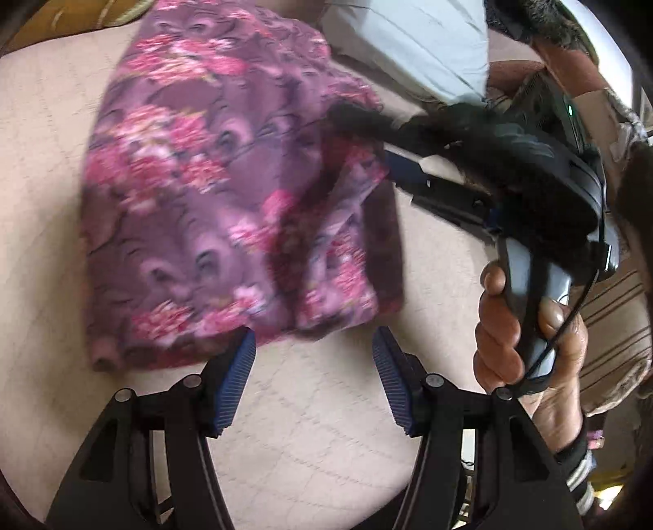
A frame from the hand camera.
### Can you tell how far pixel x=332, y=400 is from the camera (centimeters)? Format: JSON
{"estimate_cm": 16.2}

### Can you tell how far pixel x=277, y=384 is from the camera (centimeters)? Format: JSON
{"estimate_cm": 14.8}

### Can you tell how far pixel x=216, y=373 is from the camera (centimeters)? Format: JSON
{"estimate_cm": 8.0}

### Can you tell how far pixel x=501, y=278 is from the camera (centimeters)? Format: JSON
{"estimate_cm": 10.8}

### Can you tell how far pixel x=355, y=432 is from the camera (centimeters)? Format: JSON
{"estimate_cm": 16.6}

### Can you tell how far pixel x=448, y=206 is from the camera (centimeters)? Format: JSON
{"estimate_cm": 13.8}

